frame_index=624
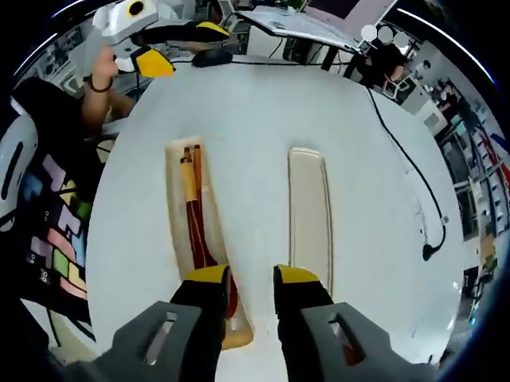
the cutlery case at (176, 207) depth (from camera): 17.9 centimeters.
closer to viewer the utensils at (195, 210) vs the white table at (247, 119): The utensils.
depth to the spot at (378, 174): 23.9 centimeters.
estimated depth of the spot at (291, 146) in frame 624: 23.3 centimeters.
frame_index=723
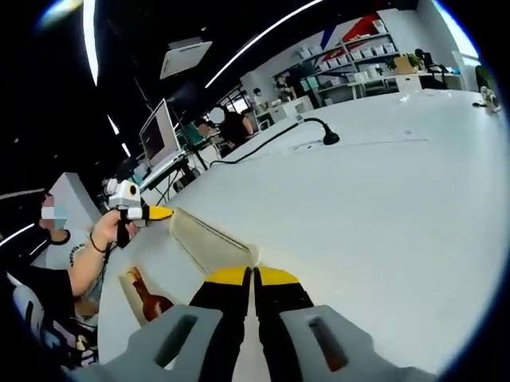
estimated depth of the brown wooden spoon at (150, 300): 13.0 centimeters.
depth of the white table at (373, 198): 14.2 centimeters.
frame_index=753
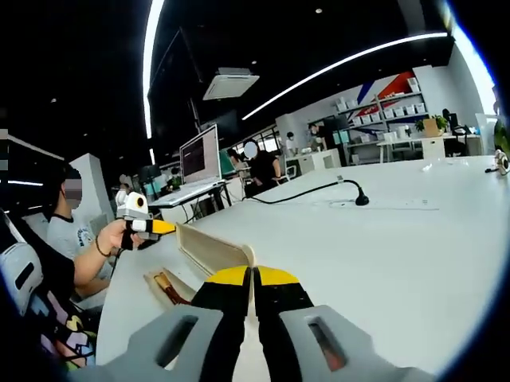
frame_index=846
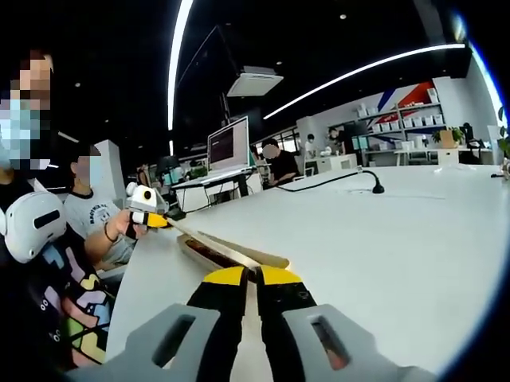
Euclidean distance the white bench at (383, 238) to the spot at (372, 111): 517.9 centimeters.
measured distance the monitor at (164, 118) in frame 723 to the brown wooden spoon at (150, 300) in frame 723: 64.2 centimeters.
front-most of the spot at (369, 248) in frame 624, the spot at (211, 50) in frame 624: The spot at (369, 248) in frame 624.
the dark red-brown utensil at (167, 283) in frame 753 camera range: 23.0 centimeters.
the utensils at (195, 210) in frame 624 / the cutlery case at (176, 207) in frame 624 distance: 3.0 centimeters.
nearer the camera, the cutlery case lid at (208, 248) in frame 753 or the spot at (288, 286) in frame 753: The spot at (288, 286) in frame 753.
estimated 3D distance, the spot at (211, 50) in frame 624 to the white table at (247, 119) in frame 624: 24.8 centimeters.
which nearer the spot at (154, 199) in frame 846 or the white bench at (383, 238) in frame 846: The white bench at (383, 238) in frame 846.
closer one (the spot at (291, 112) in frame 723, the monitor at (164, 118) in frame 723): The monitor at (164, 118) in frame 723.
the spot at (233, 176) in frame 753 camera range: 217.1 centimeters.
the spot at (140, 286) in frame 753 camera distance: 23.9 centimeters.
